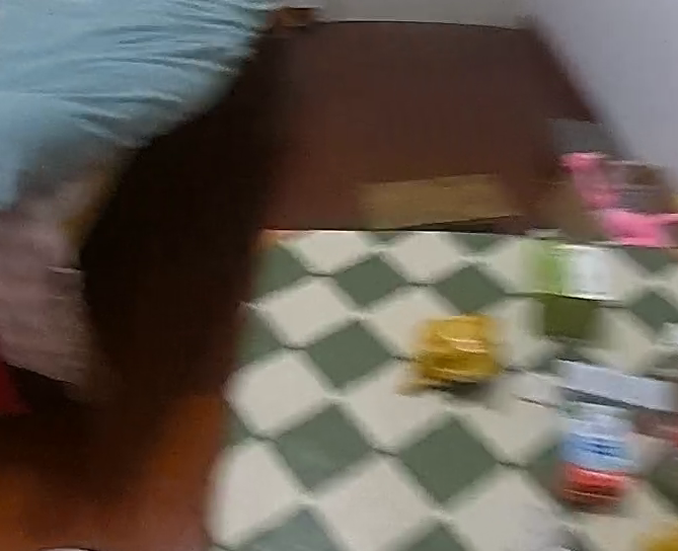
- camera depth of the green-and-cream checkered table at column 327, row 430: 52.2 centimeters
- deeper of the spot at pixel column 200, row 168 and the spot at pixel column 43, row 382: the spot at pixel column 200, row 168
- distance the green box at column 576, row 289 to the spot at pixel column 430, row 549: 28.4 centimeters
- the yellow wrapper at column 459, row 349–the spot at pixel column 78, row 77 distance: 68.6 centimeters
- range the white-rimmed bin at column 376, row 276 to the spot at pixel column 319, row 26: not in frame
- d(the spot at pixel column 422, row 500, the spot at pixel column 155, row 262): 103.8 centimeters
